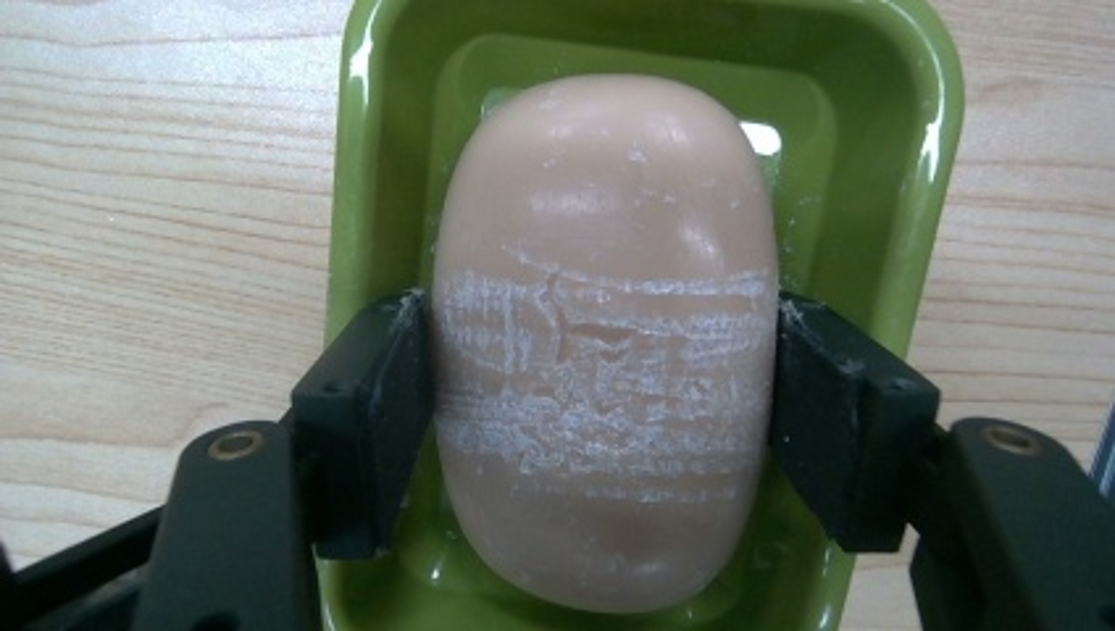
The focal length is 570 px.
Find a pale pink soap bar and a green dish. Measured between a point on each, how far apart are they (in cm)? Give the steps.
Pale pink soap bar: pixel (606, 382), depth ~ 7.7 cm
Green dish: pixel (919, 130), depth ~ 8.5 cm
Gap across the image ~ 6.0 cm
Depth gap = 8.5 - 7.7 = 0.8 cm
Distance = sqrt(gap across the image**2 + depth gap**2) = sqrt(6.0**2 + 0.8**2) = 6.1 cm
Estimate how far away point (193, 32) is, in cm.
11.5
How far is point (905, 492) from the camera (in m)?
0.070
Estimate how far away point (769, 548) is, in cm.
11.7
